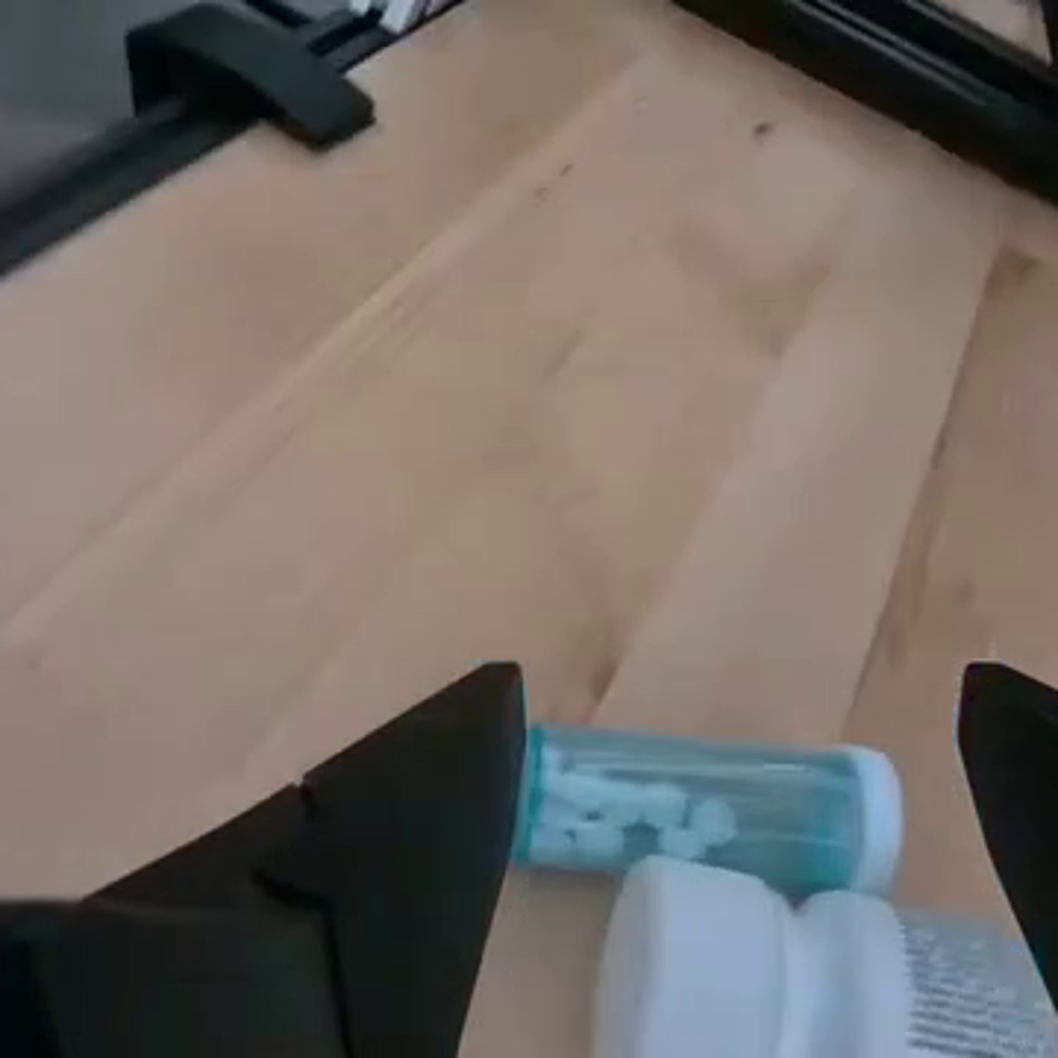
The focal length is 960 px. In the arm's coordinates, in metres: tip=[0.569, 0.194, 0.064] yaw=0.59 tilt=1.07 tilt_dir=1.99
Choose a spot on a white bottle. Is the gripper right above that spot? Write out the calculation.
White bottle: pixel (786, 938)
Where the gripper would land: (616, 876)
Error right in the picture ≈ 0.021 m
Error up in the picture ≈ -0.013 m
Picture right, in the arm's axes = (cos(yaw), sin(yaw)) = (cos(0.59), sin(0.59)) = (0.831, 0.556)
Picture up, in the arm's axes = (-sin(yaw), cos(yaw)) = (-0.556, 0.831)
Move = error right · picture right + error up · picture up = 0.021 · (0.831, 0.556) + (-0.013) · (-0.556, 0.831) = (0.025, 0.001) m
Goal = tip + move = (0.569, 0.194) + (0.025, 0.001) = (0.594, 0.195) m
Distance to move = √(0.025² + 0.001²) = 0.025 m
Lined up (within 0.02 m)? 0.025 ≥ 0.02, so no
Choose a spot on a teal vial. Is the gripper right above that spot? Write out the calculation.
Teal vial: pixel (700, 809)
Where the gripper would land: (616, 876)
Error right in the picture ≈ 0.013 m
Error up in the picture ≈ 0.011 m
Picture right, in the arm's axes = (cos(yaw), sin(yaw)) = (cos(0.59), sin(0.59)) = (0.831, 0.556)
Picture up, in the arm's axes = (-sin(yaw), cos(yaw)) = (-0.556, 0.831)
Move = error right · picture right + error up · picture up = 0.013 · (0.831, 0.556) + 0.011 · (-0.556, 0.831) = (0.005, 0.016) m
Goal = tip + move = (0.569, 0.194) + (0.005, 0.016) = (0.574, 0.210) m
Distance to move = √(0.005² + 0.016²) = 0.017 m
Lined up (within 0.02 m)? 0.017 < 0.02, so yes
